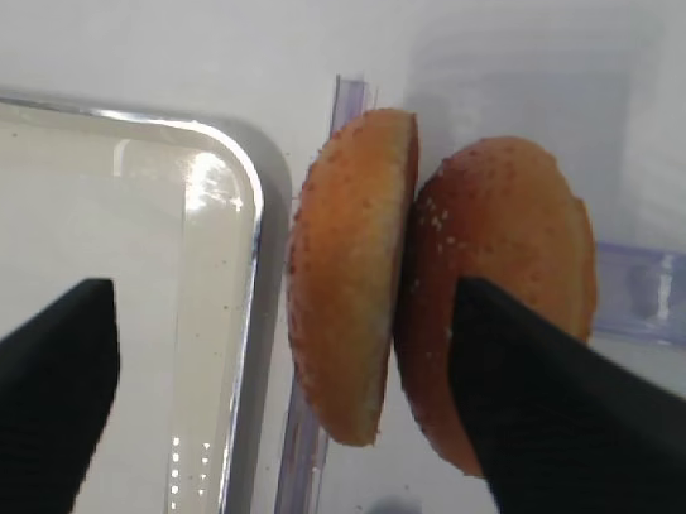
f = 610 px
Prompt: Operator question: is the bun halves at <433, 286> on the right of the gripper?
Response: Yes.

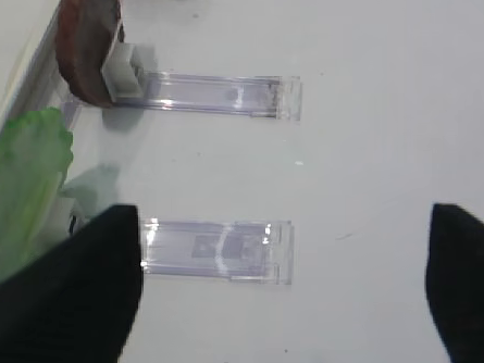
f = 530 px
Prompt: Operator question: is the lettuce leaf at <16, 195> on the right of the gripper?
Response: No.

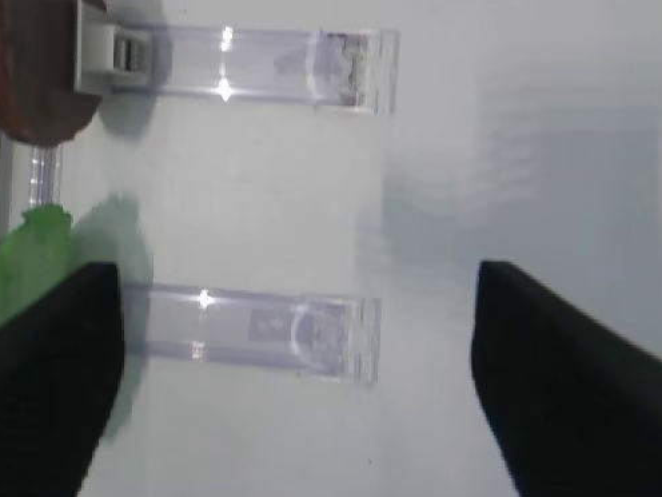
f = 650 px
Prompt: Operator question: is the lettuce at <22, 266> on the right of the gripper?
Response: No.

